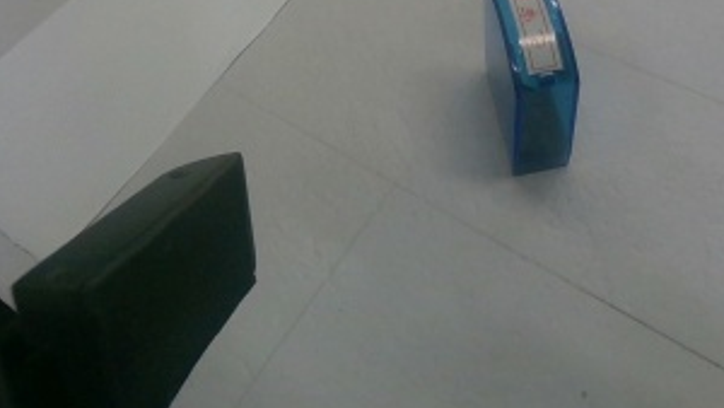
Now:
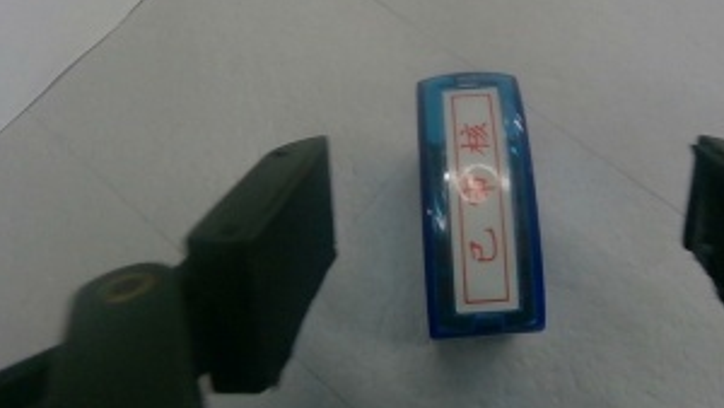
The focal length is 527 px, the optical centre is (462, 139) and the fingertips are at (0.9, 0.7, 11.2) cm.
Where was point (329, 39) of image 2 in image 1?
[409, 13]
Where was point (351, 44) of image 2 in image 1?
[424, 14]
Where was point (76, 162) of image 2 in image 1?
[254, 107]
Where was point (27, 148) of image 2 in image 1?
[222, 103]
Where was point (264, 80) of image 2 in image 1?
[370, 42]
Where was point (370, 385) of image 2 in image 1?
[474, 209]
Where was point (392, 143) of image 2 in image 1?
[463, 66]
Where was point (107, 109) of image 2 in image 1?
[269, 74]
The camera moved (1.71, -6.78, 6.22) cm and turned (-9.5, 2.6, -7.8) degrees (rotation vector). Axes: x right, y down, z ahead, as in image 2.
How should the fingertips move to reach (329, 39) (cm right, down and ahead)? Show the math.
Match in image 1: (409, 13)
Lens distortion: small
Corrected for the turn = (409, 13) rotated by (9.5, -2.6, 7.8) degrees = (406, -93)
Parallax in y = -93 - 39 = -132 px
Pixels from centre = -93 - 139 = -232 px
Depth = (focal length * move down - pixels from centre * move ahead) / parallax = (527 * (-6.78) - (-232) * 6.22) / (-132) = (-3573.06 - (-1443.04)) / (-132) = -2130.02 / (-132) = 16.1 cm
Right of the camera = (x - centre x) * depth / focal length = (329 - 462) * 16.1 / 527 = -4.1 cm
Down from the camera = (y - centre y) * depth / focal length = (39 - 139) * 16.1 / 527 = -3.1 cm
Offset = (right, down, depth) - fingertips = (-4.1, -3.1, 16.1) - (0.9, 0.7, 11.2) = (-5.0, -3.8, 4.9) cm
Between the fingers? no
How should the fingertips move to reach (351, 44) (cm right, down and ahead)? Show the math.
Match in image 1: (424, 14)
Lens distortion: small
Corrected for the turn = (424, 14) rotated by (9.5, -2.6, 7.8) degrees = (422, -89)
Parallax in y = -89 - 44 = -133 px
Pixels from centre = -89 - 139 = -228 px
Depth = (focal length * move down - pixels from centre * move ahead) / parallax = (527 * (-6.78) - (-228) * 6.22) / (-133) = (-3573.06 - (-1418.16)) / (-133) = -2154.9 / (-133) = 16.2 cm
Right of the camera = (x - centre x) * depth / focal length = (351 - 462) * 16.2 / 527 = -3.4 cm
Down from the camera = (y - centre y) * depth / focal length = (44 - 139) * 16.2 / 527 = -2.9 cm
Offset = (right, down, depth) - fingertips = (-3.4, -2.9, 16.2) - (0.9, 0.7, 11.2) = (-4.3, -3.6, 5.0) cm
Between the fingers? no
